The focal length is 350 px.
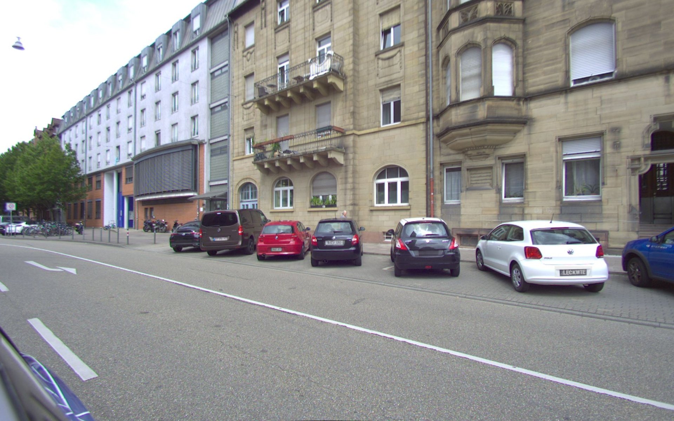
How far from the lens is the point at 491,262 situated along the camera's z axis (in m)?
9.13

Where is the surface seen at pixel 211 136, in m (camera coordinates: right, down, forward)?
(-9.56, -5.63, 27.81)

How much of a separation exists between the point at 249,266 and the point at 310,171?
325 inches

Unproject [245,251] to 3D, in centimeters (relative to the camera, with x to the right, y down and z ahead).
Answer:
(-355, 170, 1451)

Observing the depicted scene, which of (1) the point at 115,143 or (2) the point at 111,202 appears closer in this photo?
(1) the point at 115,143

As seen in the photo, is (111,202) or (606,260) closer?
(606,260)

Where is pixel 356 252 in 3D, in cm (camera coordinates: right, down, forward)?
(75, 127, 1067)

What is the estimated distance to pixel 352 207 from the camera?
1725 cm

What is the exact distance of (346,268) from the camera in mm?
10947

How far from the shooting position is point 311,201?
1924 cm

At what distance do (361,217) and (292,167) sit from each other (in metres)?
5.40

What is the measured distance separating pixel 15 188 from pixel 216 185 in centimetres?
3765

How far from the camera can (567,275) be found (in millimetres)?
6761

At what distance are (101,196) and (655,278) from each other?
52123 millimetres

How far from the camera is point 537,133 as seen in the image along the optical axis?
486 inches

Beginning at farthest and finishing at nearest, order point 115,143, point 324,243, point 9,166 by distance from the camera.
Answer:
point 9,166
point 115,143
point 324,243

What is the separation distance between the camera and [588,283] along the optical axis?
6.77 metres

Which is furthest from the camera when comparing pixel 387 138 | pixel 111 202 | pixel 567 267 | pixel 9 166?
pixel 9 166

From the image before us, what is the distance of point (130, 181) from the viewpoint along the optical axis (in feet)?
132

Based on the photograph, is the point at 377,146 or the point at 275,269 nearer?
the point at 275,269

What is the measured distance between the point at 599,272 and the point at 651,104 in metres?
7.09

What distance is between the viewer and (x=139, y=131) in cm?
3667

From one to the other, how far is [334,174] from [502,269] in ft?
36.0
